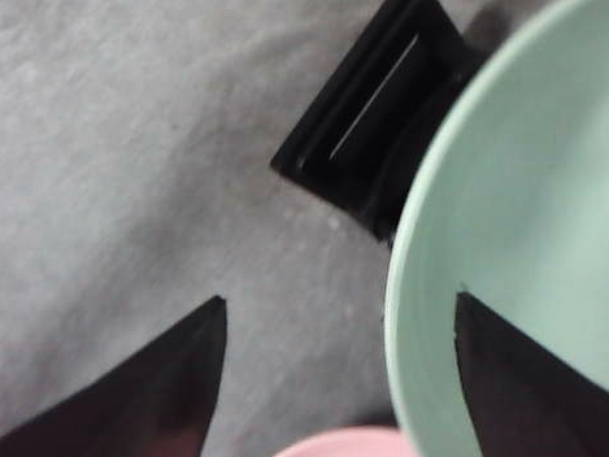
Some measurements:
1. Relative to my gripper, is the pink plate @ (362, 455) on the left or the right?
Right.
2. How far forward until the jaws are level with the pink plate @ (362, 455)? Roughly is fine.
110 mm.
3. distance from fingertips to the green plate @ (577, 195)? Roughly is fine.
114 mm.
4. To point directly at the pink plate @ (362, 455), which way does the arm need to shift in the wrist camera view, upward or downward?
Down.
